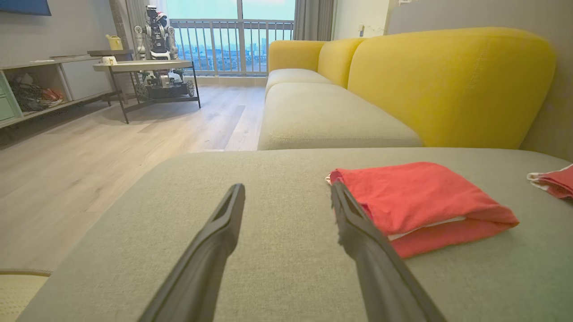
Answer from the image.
Which has the larger depth value, the garment near (416, 201) or the spot at pixel (290, 81)? Reply in plain English.
=> The farther one is the spot at pixel (290, 81).
Range to the spot at pixel (275, 188), in mm? Reply in plain English.
=> Its depth is about 363 mm.
What's the distance to the spot at pixel (121, 264) from the camera position, in mm? Reply in plain English.
=> About 244 mm.
Of the spot at pixel (286, 240) and the spot at pixel (93, 114), which lies nearer to the camera? Reply in plain English.
=> The spot at pixel (286, 240) is closest.
Guess how far the spot at pixel (477, 280) is from the lens. Report lengths in mm. Reply in plain English.
=> Maybe 227 mm.
Camera distance of the spot at pixel (208, 32), in mm? Reply in plain English.
=> The camera is 3456 mm from the spot at pixel (208, 32).
